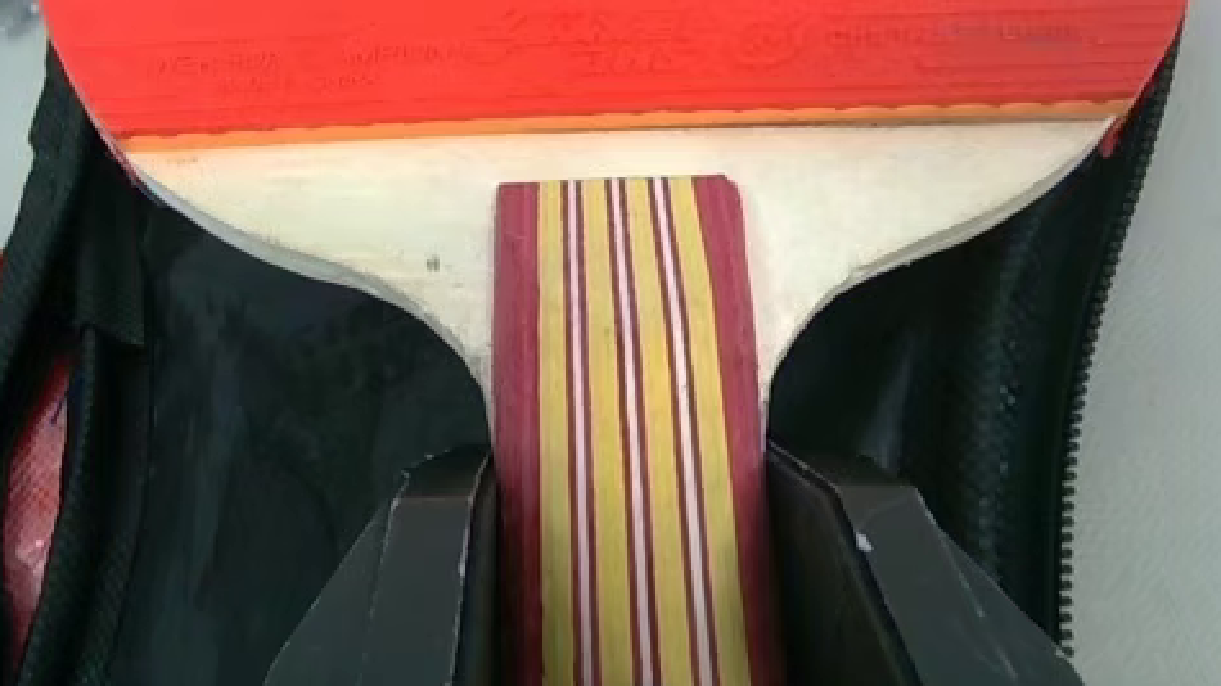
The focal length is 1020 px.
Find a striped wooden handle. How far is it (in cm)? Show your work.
Pixel: (628, 414)
Endpoints: (508, 583), (772, 569)
Apparent size = √((772 - 508)² + (583 - 569)²) = 264 px
Physical size ≈ 2.2 cm
Distance from the camera = focal length × physical size / apparent size = 1020 × 2.2 / 264 = 8.5 cm
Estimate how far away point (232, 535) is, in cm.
14.0
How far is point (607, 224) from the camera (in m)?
0.100
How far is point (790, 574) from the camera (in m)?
0.080
